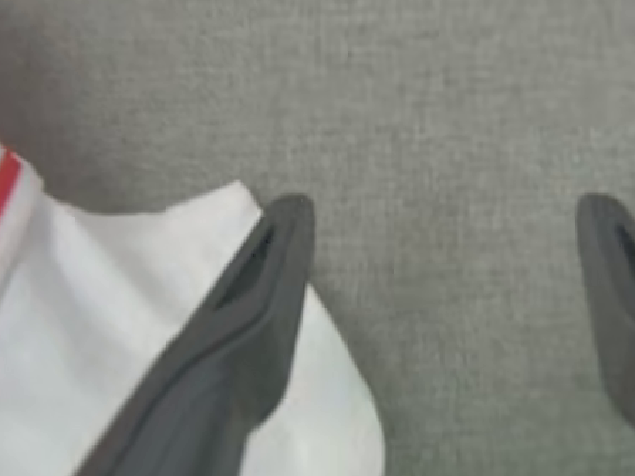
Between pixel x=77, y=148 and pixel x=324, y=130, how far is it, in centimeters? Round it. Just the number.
6
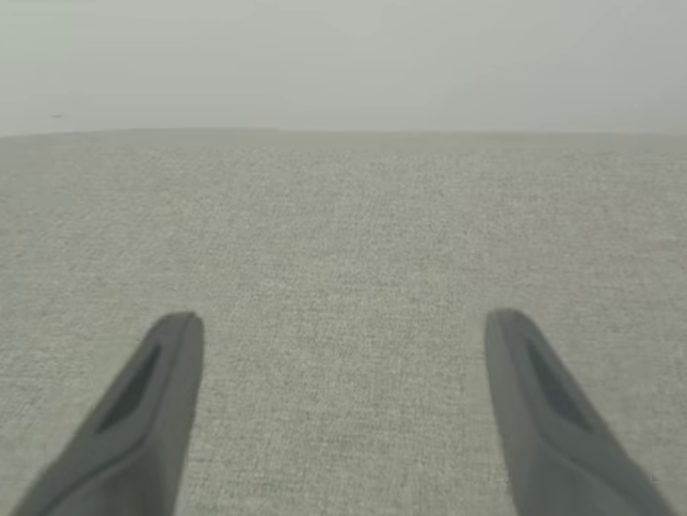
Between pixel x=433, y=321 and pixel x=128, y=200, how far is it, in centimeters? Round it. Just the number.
20
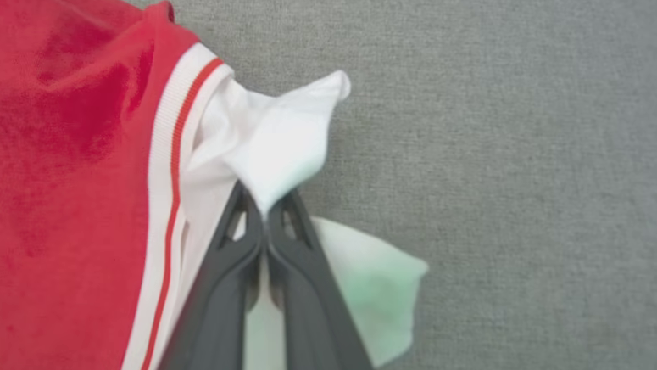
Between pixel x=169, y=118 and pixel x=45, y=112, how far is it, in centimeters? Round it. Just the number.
5
